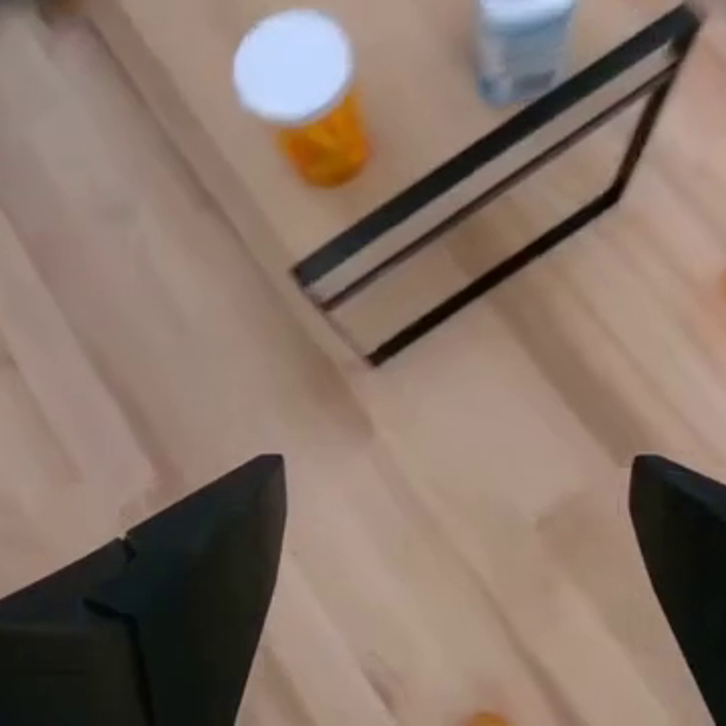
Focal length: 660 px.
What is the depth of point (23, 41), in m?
0.52
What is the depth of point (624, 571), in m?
0.40
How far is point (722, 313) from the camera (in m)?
0.42
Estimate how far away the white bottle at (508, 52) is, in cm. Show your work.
True size ~ 3.7 cm
Opposite edges: (476, 52), (565, 52)
Size in pixels = 565 - 476 = 89 px
Depth = focal length * true size / size in pixels = 660 * 3.7 / 89 = 27.4 cm
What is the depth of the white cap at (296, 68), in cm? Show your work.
True size ~ 4.5 cm
Opposite edges: (234, 68), (351, 68)
Size in pixels = 351 - 234 = 117 px
Depth = focal length * true size / size in pixels = 660 * 4.5 / 117 = 25.4 cm
